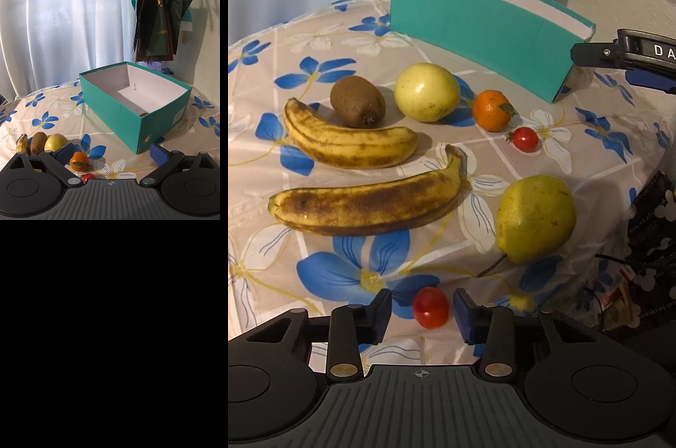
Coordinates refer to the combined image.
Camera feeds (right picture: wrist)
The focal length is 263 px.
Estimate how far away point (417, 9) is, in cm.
27.6
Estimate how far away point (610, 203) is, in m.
0.236
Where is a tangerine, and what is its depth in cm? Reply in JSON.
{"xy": [491, 110], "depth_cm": 22.2}
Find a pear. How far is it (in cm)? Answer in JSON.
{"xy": [536, 217], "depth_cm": 16.1}
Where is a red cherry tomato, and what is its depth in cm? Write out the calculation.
Position in the image: (431, 308)
Edge pixels: (427, 287), (434, 329)
Size in the image = sqrt((434 - 427)^2 + (329 - 287)^2) = 43 px
Real size ≈ 2.8 cm
Depth = focal length * real size / size in the image = 263 * 2.8 / 43 = 17.1 cm
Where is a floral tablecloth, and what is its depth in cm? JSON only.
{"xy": [228, 217], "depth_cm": 18.8}
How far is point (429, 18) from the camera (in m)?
0.282
